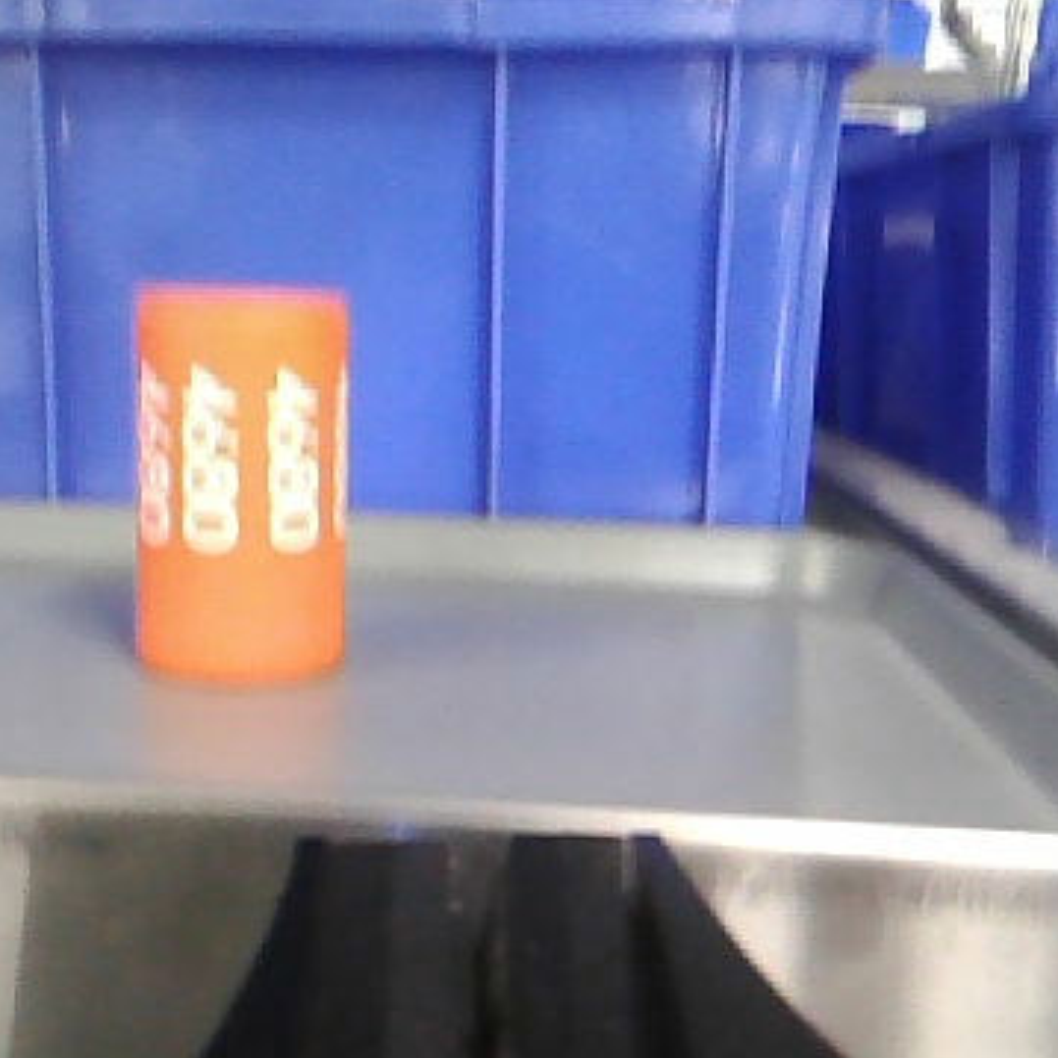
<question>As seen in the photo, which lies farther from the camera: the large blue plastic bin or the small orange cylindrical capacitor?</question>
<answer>the large blue plastic bin</answer>
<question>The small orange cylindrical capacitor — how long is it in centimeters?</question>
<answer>about 8.3 centimetres</answer>
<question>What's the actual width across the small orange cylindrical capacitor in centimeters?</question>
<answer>about 4.5 centimetres</answer>
